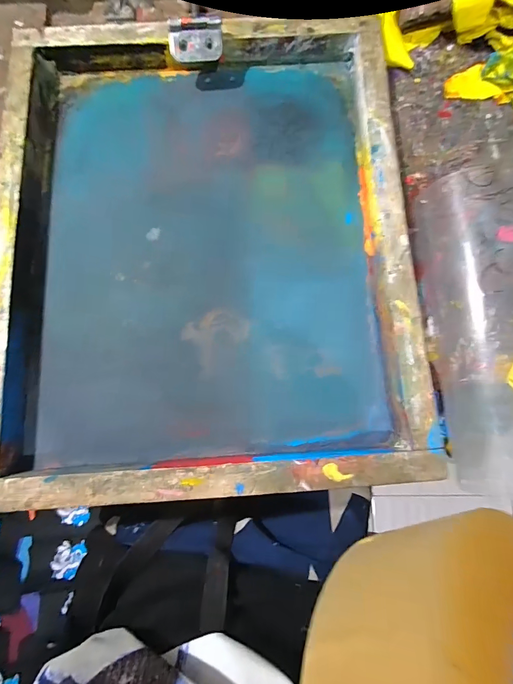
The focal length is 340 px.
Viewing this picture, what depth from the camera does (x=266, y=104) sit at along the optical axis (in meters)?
0.45

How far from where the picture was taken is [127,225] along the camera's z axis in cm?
40.3

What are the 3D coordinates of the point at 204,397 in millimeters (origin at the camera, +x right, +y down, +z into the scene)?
(-58, 63, 380)

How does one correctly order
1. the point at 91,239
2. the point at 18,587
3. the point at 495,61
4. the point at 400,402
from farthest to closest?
1. the point at 18,587
2. the point at 495,61
3. the point at 91,239
4. the point at 400,402

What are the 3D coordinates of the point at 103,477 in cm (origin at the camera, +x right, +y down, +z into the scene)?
(-14.5, 12.9, 32.1)

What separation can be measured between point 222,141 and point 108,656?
0.54 m

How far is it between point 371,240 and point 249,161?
0.610ft

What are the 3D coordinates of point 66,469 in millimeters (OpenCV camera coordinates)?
(-195, 130, 346)

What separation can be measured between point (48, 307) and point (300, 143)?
36.9 cm

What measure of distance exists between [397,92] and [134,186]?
37.0 centimetres

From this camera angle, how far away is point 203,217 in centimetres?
41.6

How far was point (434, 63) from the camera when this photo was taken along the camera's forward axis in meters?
0.46

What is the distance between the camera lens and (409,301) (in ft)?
1.18

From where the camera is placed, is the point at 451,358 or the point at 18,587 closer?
the point at 451,358

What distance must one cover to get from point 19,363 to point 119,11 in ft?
1.46

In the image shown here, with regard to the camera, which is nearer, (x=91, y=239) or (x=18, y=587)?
(x=91, y=239)

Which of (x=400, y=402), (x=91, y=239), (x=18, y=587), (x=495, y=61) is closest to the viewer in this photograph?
(x=400, y=402)

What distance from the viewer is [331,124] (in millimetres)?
442

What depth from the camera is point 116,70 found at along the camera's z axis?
44.7 cm

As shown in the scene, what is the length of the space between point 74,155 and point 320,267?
0.33 metres

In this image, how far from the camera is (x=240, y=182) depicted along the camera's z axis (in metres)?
0.43

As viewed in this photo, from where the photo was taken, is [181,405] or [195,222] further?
[195,222]

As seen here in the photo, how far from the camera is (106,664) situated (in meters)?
0.26
